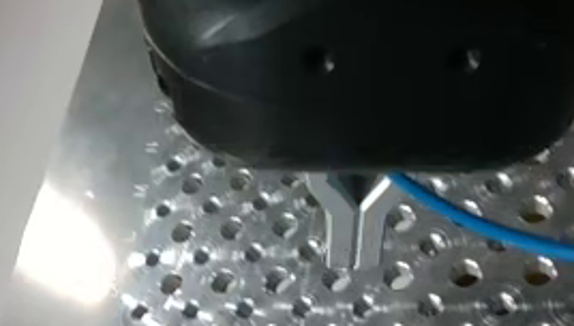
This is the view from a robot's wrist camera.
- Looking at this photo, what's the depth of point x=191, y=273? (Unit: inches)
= 8.9
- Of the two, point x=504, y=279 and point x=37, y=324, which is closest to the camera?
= point x=504, y=279
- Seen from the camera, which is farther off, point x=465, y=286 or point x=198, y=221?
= point x=198, y=221
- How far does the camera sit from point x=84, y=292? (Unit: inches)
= 9.4
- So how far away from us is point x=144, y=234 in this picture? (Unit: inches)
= 9.6
